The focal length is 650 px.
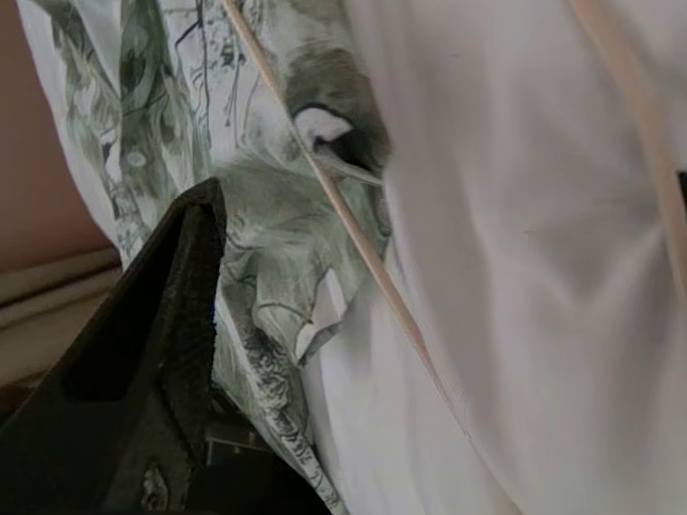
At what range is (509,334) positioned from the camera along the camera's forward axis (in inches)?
5.69

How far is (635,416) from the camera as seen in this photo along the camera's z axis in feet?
0.397

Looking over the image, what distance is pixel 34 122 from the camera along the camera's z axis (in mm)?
1119

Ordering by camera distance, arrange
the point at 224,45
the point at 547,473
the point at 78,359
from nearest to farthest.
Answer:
the point at 78,359, the point at 547,473, the point at 224,45

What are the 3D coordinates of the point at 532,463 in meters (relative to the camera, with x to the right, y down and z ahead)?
(0.044, 0.048, 0.148)

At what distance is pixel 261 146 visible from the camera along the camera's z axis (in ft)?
0.731

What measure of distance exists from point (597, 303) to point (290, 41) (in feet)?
0.282

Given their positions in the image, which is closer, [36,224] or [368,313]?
[368,313]

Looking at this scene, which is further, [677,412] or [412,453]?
[412,453]

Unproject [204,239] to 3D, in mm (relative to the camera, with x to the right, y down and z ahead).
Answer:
(-23, -3, 109)

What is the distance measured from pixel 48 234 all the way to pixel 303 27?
1167 mm

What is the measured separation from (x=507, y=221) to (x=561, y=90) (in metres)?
0.033

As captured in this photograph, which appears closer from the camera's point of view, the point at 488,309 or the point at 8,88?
the point at 488,309

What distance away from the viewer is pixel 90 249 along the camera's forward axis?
1236mm

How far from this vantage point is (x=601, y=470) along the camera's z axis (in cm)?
13.2

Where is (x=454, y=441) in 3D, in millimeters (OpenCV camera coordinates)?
(33, 55, 194)

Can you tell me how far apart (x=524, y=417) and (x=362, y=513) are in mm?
187

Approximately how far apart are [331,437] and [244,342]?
59 millimetres

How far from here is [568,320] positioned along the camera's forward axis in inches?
5.03

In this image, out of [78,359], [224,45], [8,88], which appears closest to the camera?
[78,359]

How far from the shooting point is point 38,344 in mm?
1214

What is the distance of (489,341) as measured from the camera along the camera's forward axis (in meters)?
0.152
